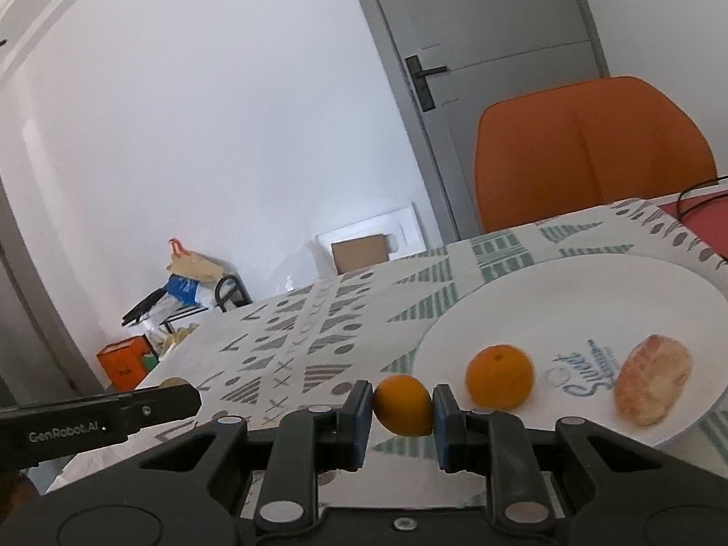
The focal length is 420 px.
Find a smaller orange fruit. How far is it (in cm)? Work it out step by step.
Position in the image: (500, 372)
Edges: (465, 377), (534, 377)
Size in the image = 534 - 465 = 69 px
Real size ~ 4.1 cm
Distance from the camera = focal length * real size / size in the image = 420 * 4.1 / 69 = 25.0 cm
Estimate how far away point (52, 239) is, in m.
1.971
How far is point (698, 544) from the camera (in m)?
0.040
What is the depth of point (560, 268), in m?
0.319
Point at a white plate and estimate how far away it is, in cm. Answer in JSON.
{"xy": [572, 309], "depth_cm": 30.0}
